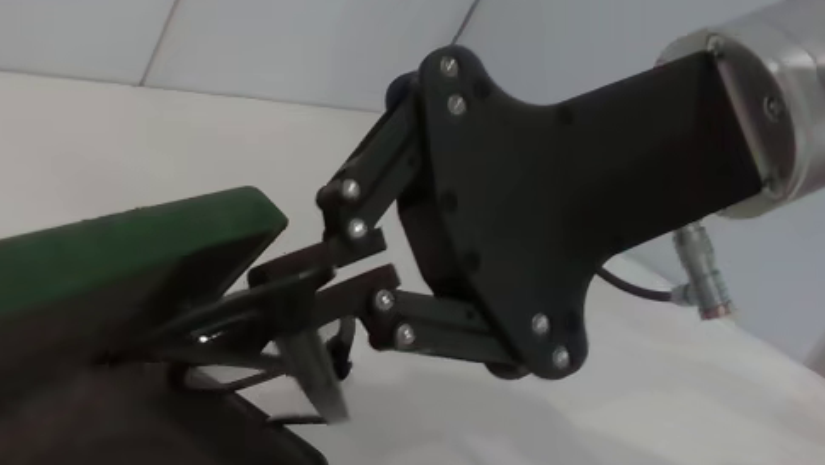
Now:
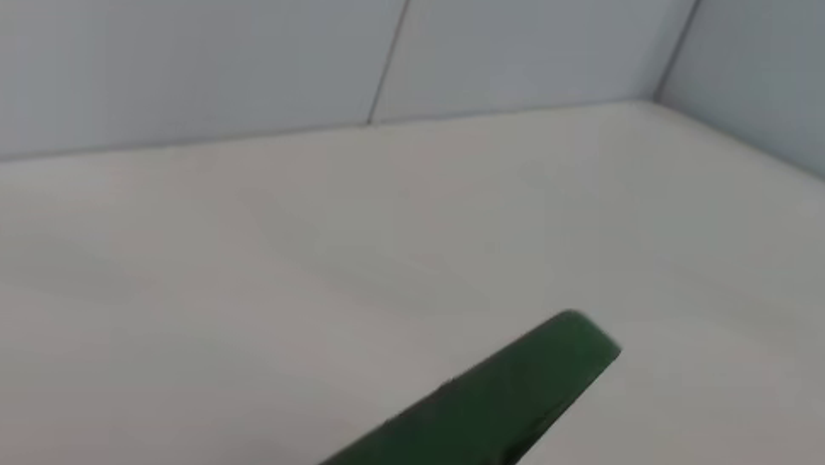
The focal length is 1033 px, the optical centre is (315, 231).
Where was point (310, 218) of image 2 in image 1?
[69, 149]
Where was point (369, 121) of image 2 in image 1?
[141, 83]
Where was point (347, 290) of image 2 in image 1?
[93, 207]
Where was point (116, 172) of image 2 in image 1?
out of view
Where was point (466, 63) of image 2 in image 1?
[238, 48]
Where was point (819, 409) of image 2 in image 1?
hidden
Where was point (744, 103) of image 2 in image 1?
hidden
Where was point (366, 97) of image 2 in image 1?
[139, 61]
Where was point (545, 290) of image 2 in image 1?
hidden
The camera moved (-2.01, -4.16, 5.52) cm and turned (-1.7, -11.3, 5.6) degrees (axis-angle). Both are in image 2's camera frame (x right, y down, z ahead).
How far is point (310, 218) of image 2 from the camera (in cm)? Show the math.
Same point in image 1: (69, 149)
Lens distortion: small
Corrected for the turn = (69, 149) rotated by (1.7, 11.3, -5.6) degrees = (269, 135)
Shift in y = 135 - 218 = -83 px
Pixels from centre = 135 - 231 = -96 px
Depth = (focal length * move down - pixels from centre * move ahead) / shift = (1033 * (-4.16) - (-96) * 5.52) / (-83) = (-4297.28 - (-529.92)) / (-83) = -3767.36 / (-83) = 45.4 cm
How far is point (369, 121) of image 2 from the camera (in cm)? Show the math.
Same point in image 1: (141, 83)
Lens distortion: small
Corrected for the turn = (141, 83) rotated by (1.7, 11.3, -5.6) degrees = (331, 62)
Shift in y = 62 - 121 = -59 px
Pixels from centre = 62 - 231 = -169 px
Depth = (focal length * move down - pixels from centre * move ahead) / shift = (1033 * (-4.16) - (-169) * 5.52) / (-59) = (-4297.28 - (-932.88)) / (-59) = -3364.4 / (-59) = 57.0 cm
